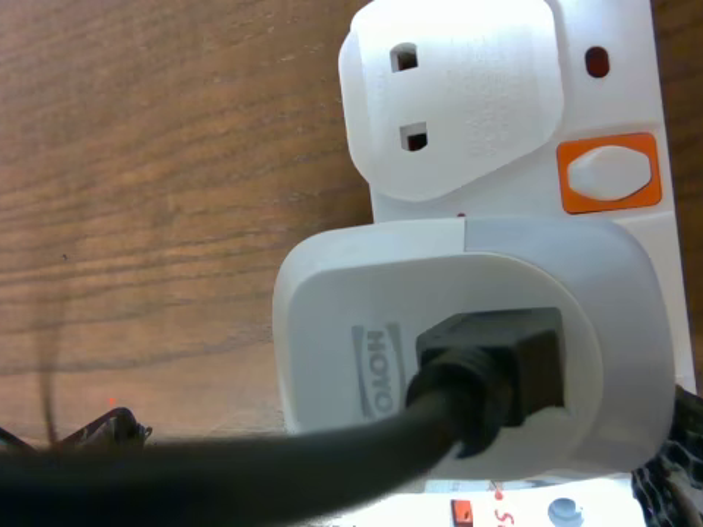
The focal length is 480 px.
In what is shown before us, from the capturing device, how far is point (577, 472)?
2.86 inches

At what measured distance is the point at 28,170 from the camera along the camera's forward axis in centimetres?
18.4

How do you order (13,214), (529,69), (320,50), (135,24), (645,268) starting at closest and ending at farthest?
(645,268) < (529,69) < (320,50) < (135,24) < (13,214)

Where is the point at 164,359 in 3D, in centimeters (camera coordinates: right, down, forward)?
(-6.5, 3.4, 16.7)

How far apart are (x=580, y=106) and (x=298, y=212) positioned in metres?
0.083

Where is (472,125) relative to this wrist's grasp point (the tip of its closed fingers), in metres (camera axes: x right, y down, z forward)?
(0.024, -0.064, 0.007)

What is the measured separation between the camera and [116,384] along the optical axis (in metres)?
0.175

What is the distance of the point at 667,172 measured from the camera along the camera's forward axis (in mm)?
99

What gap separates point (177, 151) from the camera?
0.529ft

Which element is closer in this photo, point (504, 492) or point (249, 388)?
point (504, 492)

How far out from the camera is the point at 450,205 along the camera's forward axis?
106mm

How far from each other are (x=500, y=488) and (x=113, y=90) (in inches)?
6.86

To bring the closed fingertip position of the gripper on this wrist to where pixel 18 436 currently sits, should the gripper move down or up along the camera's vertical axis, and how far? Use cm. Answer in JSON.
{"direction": "down", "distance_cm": 3.6}

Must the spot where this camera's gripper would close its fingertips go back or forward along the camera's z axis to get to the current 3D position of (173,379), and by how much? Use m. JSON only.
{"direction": "forward", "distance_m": 0.071}

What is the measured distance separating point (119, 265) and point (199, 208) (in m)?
0.040

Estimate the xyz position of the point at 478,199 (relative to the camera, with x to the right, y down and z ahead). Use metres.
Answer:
(0.028, -0.014, 0.104)

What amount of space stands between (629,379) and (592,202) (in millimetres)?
44

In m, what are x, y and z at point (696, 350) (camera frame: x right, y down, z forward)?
(0.086, 0.022, 0.115)

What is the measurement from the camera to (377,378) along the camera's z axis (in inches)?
3.22

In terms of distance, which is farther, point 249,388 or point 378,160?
point 249,388

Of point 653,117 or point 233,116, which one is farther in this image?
point 233,116

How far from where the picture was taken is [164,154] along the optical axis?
6.42 inches

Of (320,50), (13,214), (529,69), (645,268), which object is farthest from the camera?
(13,214)

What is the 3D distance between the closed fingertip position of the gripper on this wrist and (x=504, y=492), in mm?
38

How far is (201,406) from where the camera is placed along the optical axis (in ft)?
0.535

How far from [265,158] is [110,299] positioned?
8.0 cm

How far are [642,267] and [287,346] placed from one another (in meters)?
0.061
